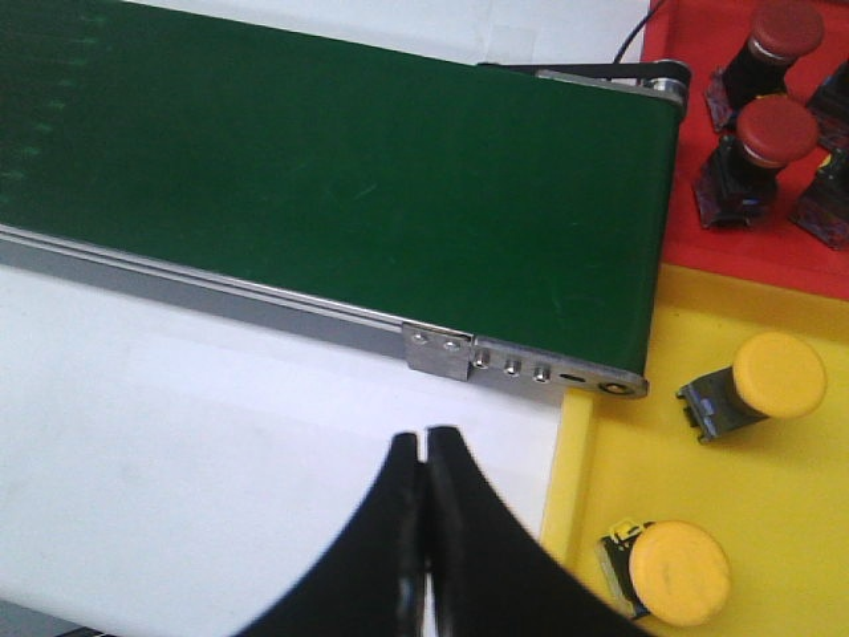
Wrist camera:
Would at least one of these be false in the camera view: 'the yellow button @ (679, 569) is left of the gripper', 'the gripper is right of the yellow button @ (679, 569)'?

Yes.

Which side of centre would the yellow tray @ (764, 487) appear on in a copy of this photo wrongly mirrored left-to-right twice, right or left?

Right.

Gripper's trailing side when heading for the yellow button @ (679, 569), camera view: left or right?

Left.

If you spun the picture half a turn, which of the red button @ (776, 126) or the yellow button @ (679, 569) would sit higher in the frame?

The yellow button.

Would cropping away the right half of the photo leave the part of the yellow tray @ (764, 487) in it?

No.

